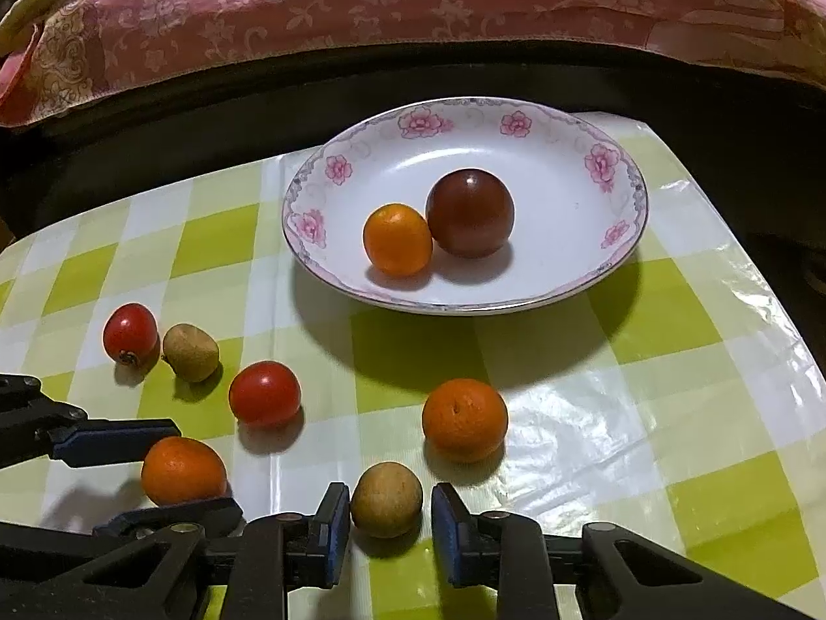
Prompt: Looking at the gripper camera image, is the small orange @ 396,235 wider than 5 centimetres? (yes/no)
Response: No

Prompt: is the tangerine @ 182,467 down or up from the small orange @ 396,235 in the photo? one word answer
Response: Down

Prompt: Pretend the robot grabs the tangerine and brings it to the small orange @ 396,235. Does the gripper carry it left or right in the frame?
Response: Right

